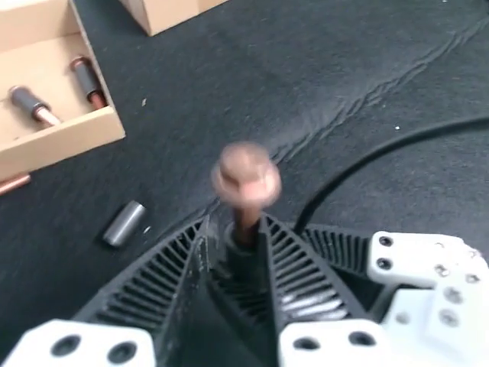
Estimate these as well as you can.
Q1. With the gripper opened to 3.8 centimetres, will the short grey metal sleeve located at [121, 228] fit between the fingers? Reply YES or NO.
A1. YES

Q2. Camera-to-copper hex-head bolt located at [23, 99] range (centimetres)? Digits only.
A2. 27.0

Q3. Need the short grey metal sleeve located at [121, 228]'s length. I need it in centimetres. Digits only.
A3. 3.4

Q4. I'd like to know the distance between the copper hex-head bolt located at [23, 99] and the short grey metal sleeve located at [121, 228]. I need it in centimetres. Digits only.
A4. 13.0

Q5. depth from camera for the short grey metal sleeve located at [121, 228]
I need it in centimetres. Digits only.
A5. 24.8

